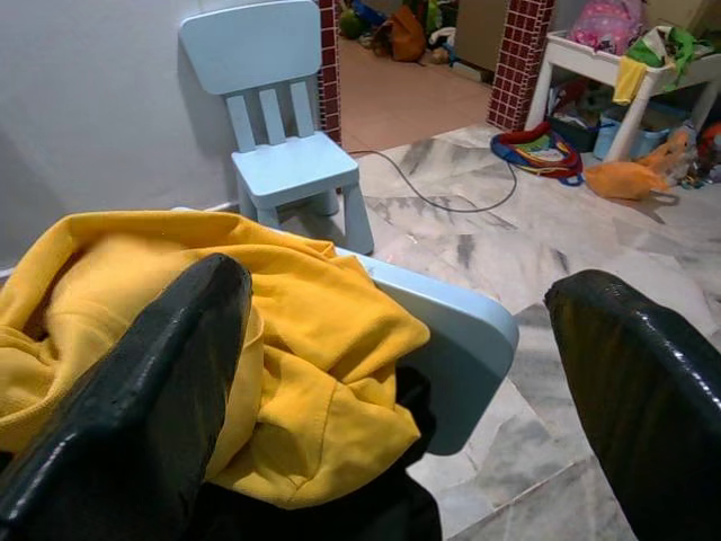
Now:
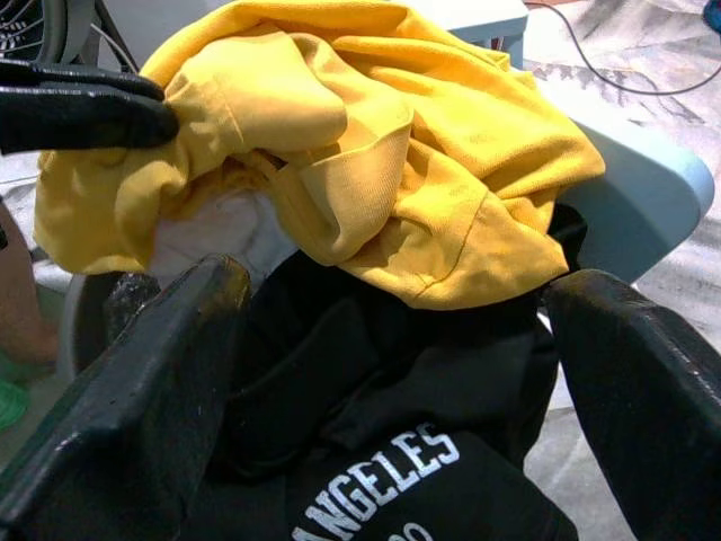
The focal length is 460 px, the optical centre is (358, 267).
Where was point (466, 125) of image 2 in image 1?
[306, 322]
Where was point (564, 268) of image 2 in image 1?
[417, 435]
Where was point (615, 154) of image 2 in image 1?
[436, 311]
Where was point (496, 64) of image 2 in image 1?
[322, 255]
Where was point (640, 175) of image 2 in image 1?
[462, 325]
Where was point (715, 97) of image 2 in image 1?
[518, 207]
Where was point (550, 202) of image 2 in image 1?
[391, 375]
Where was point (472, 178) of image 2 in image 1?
[320, 373]
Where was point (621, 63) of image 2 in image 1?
[443, 190]
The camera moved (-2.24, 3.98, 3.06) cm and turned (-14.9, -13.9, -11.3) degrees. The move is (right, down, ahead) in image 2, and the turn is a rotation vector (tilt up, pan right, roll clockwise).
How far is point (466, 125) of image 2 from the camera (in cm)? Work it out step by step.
In image 1: (306, 322)
Lens distortion: small
Without the rotation = (306, 322) rotated by (14.9, 13.9, 11.3) degrees = (420, 202)
Parallax in y = 202 − 125 = 77 px
Pixels from centre = 202 − 267 = -65 px
Depth = (focal length × move down − pixels from centre × move ahead) / parallax = (460 × 3.98 − (-65) × 3.06) / 77 = (1830.8 − (-198.9)) / 77 = 2029.7 / 77 = 26.4 cm
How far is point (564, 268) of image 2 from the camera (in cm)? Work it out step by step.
In image 1: (417, 435)
Lens distortion: small
Without the rotation = (417, 435) rotated by (14.9, 13.9, 11.3) degrees = (506, 333)
Parallax in y = 333 − 268 = 65 px
Pixels from centre = 333 − 267 = 66 px
Depth = (focal length × move down − pixels from centre × move ahead) / parallax = (460 × 3.98 − 66 × 3.06) / 65 = (1830.8 − 201.96) / 65 = 1628.84 / 65 = 25.1 cm
